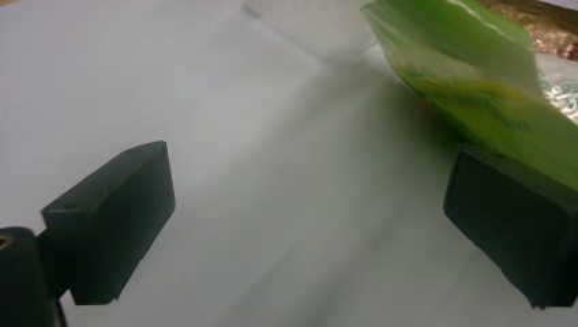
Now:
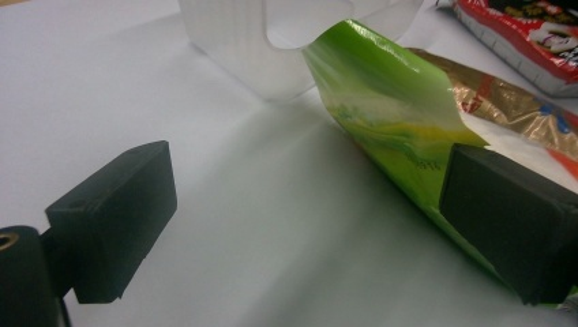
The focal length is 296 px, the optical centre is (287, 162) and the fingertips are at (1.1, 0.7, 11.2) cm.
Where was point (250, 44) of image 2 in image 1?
[309, 2]
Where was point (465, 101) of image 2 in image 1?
[562, 48]
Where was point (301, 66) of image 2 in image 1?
[363, 22]
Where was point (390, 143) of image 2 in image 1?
[472, 100]
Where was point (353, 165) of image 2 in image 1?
[426, 125]
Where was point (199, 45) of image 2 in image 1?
[252, 8]
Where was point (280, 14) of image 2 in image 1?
out of view
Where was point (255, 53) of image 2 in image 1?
[314, 11]
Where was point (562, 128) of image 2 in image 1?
out of view
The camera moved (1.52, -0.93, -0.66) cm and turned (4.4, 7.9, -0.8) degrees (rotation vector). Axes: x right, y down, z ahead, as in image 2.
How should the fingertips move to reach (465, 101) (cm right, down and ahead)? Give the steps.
In image 1: (562, 48)
Lens distortion: small
With the camera's turn undone = (562, 48) rotated by (-4.4, -7.9, 0.8) degrees = (490, 87)
Disparity in x = 490 - 465 = 25 px
Pixels from centre = 490 - 287 = 203 px
Depth = (focal length * move right - pixels from centre * move ahead) / disparity = (296 * 1.52 - 203 * (-0.66)) / 25 = (449.92 - (-133.98)) / 25 = 583.9 / 25 = 23.4 cm
Right of the camera ~ 14.2 cm
Down from the camera ~ -4.9 cm
From the fingertips = (right, down, depth) - fingertips = (14.2, -4.9, 23.4) - (1.1, 0.7, 11.2) = (13.1, -5.6, 12.2) cm
Between the fingers? no
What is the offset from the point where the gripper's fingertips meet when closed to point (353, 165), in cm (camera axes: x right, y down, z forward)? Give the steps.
In image 1: (426, 125)
Lens distortion: small
With the camera's turn undone = (426, 125) rotated by (-4.4, -7.9, 0.8) degrees = (379, 151)
Disparity in x = 379 - 353 = 26 px
Pixels from centre = 379 - 287 = 92 px
Depth = (focal length * move right - pixels from centre * move ahead) / disparity = (296 * 1.52 - 92 * (-0.66)) / 26 = (449.92 - (-60.72)) / 26 = 510.64 / 26 = 19.6 cm
Right of the camera = (x - centre x) * depth / focal length = (353 - 287) * 19.6 / 296 = 4.4 cm
Down from the camera = (y - centre y) * depth / focal length = (165 - 162) * 19.6 / 296 = 0.2 cm
From the fingertips = (right, down, depth) - fingertips = (4.4, 0.2, 19.6) - (1.1, 0.7, 11.2) = (3.3, -0.5, 8.4) cm
Between the fingers? no
